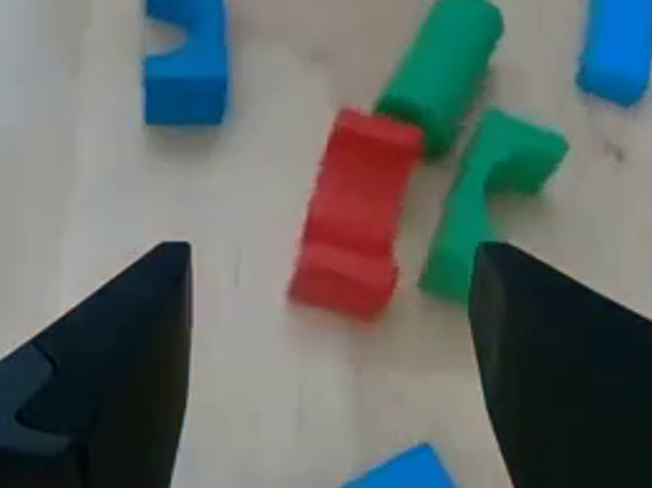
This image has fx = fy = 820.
After a left-right flip of the picture, where would the green bar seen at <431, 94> sit relative to the blue bar block seen at <625, 1>: left or right?
(A) left
(B) right
-> (B)
Which side edge of the image is the green bar close to, left or right?
(A) left
(B) right
-> (B)
Which way do you tap the red block seen at <346, 272>, left or right in this view, to close the gap between it and the blue bar block seen at <625, 1>?
(A) right
(B) left
-> (A)
